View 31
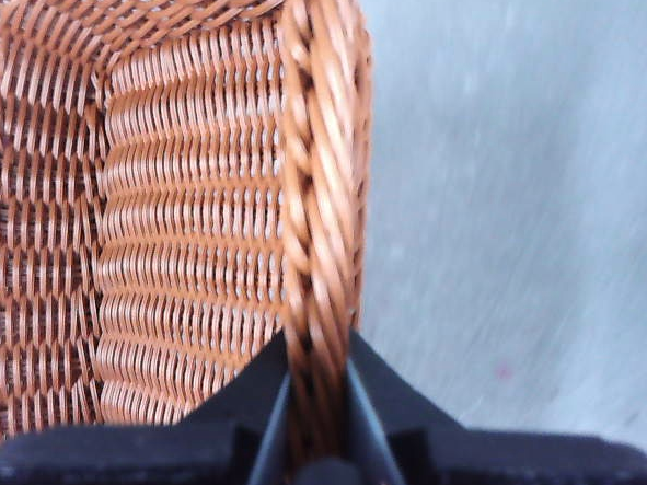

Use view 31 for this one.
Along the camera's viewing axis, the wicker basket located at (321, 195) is 4.1in out.
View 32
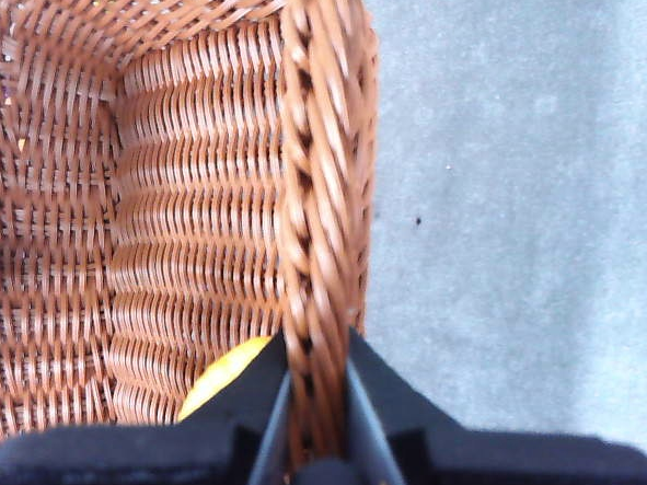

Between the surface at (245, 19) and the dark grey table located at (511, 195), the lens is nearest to the surface at (245, 19).
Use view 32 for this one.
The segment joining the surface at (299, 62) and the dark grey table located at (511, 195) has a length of 6.8in.
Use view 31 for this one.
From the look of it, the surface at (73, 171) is 9.8in from the camera.
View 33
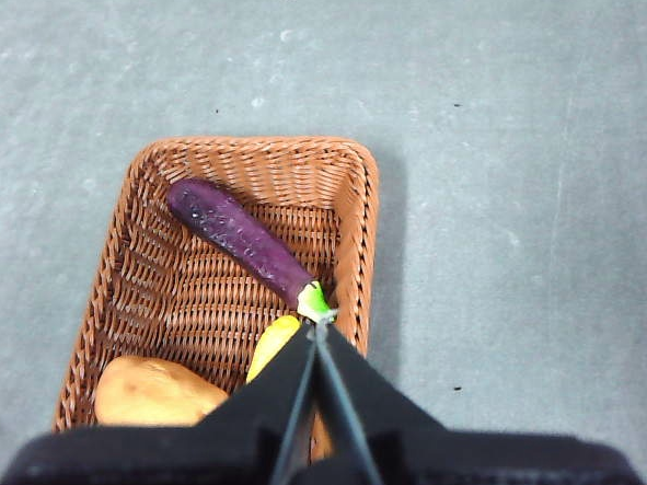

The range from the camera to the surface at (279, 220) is 16.0in.
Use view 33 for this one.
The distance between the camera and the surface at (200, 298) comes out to 15.4in.
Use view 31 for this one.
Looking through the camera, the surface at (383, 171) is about 17.4in away.
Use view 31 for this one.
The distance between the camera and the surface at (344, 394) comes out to 4.1in.
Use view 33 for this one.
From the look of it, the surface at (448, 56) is 18.1in from the camera.
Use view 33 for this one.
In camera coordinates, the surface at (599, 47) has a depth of 17.2in.
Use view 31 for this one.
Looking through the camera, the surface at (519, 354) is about 14.8in away.
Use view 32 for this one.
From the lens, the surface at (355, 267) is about 4.7in away.
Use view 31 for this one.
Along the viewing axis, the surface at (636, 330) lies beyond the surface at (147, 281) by 5.4in.
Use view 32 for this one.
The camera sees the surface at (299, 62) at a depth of 4.3in.
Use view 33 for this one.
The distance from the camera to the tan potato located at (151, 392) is 12.0in.
